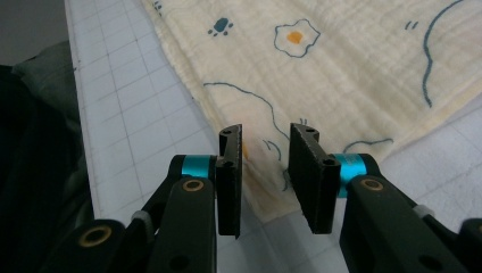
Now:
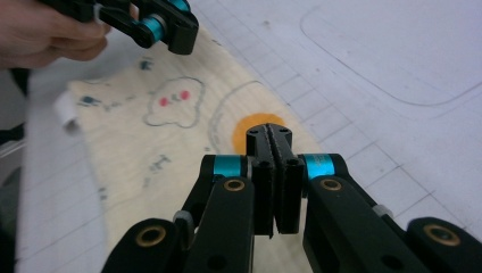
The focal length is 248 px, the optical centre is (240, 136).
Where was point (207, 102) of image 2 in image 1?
out of view
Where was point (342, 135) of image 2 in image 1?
out of view
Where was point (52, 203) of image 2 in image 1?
[102, 28]
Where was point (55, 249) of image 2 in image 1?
[110, 57]
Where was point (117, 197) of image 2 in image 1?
[168, 17]
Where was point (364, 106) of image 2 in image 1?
out of view
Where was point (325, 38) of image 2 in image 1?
out of view
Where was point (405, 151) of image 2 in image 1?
out of view
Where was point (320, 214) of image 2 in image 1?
on the gripper
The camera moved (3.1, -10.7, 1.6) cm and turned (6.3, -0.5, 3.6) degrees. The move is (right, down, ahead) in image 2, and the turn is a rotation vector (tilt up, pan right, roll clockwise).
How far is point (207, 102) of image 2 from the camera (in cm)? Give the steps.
Match in image 1: out of view, so can't triangulate
Depth by eye ≈ 20.1 cm
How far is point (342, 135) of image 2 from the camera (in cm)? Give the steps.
Match in image 1: out of view, so can't triangulate
Depth by eye ≈ 15.7 cm
